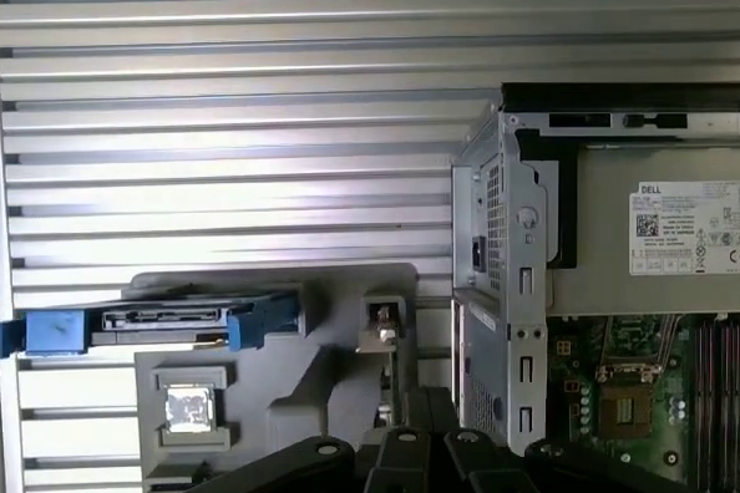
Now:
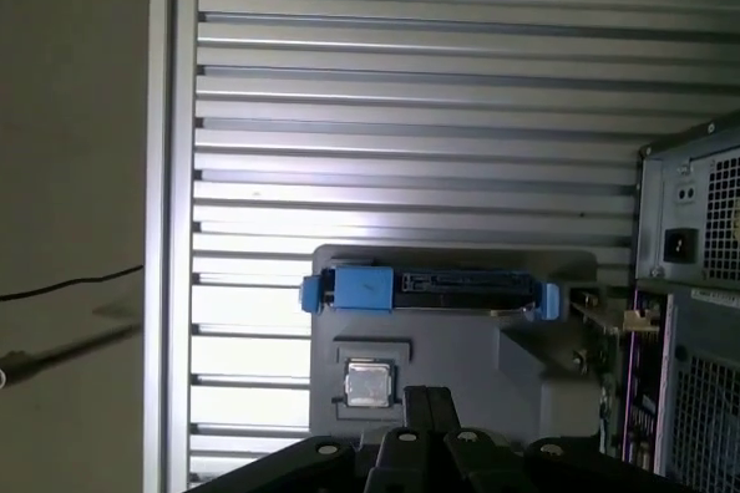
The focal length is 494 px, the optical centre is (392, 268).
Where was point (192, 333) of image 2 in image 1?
[20, 368]
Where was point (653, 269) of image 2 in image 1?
[469, 277]
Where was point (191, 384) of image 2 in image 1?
[22, 419]
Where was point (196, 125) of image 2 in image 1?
[7, 161]
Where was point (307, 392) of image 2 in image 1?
[135, 419]
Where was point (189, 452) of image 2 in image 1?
[25, 489]
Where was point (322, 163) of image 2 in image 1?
[135, 192]
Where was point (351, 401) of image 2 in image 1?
[173, 427]
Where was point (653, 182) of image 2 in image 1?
[464, 189]
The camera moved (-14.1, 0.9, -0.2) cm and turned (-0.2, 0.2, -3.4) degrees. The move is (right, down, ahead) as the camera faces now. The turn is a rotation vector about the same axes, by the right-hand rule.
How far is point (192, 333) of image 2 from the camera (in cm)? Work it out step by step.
Match in image 1: (20, 368)
Lens distortion: small
With the camera's turn undone = (20, 368) rotated by (0.2, -0.2, 3.4) degrees = (12, 344)
Parallax in x = 12 − 192 = -180 px
Pixels from centre = 12 − 392 = -380 px
Depth = (focal length × move right − pixels from centre × move ahead) ÷ parallax = (494 × (-14.1) − (-380) × (-0.2)) ÷ (-180) = (-6965.4 − 76) ÷ (-180) = -7041.4 ÷ (-180) = 39.1 cm
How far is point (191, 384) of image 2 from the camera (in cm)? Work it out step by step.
Match in image 1: (22, 419)
Lens distortion: small
With the camera's turn undone = (22, 419) rotated by (0.2, -0.2, 3.4) degrees = (11, 395)
Parallax in x = 11 − 191 = -180 px
Pixels from centre = 11 − 392 = -381 px
Depth = (focal length × move right − pixels from centre × move ahead) ÷ parallax = (494 × (-14.1) − (-381) × (-0.2)) ÷ (-180) = (-6965.4 − 76.2) ÷ (-180) = -7041.6 ÷ (-180) = 39.1 cm
